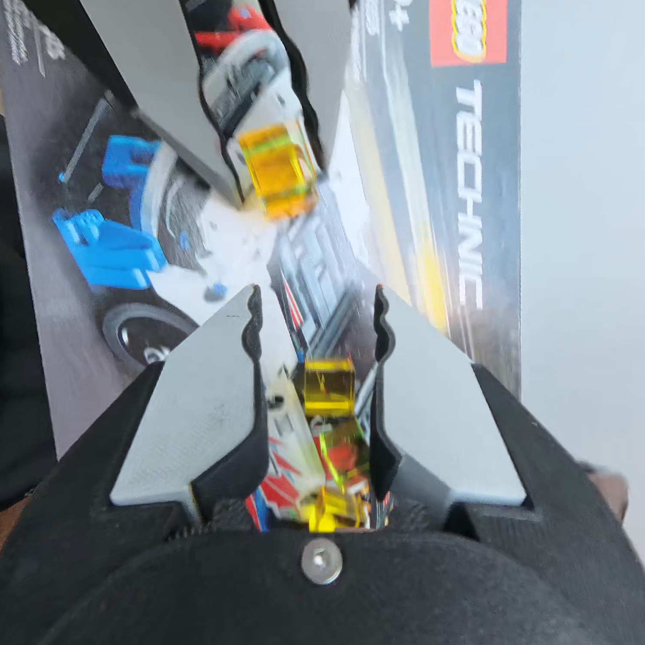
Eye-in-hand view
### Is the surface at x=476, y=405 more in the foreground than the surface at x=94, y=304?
Yes.

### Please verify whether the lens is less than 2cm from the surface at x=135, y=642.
No.

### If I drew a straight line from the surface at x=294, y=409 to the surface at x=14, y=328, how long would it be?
20.7cm.

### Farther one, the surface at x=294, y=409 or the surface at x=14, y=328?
The surface at x=14, y=328.

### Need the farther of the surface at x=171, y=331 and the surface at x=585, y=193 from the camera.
The surface at x=585, y=193.

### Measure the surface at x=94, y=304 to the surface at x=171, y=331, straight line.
4.1cm.

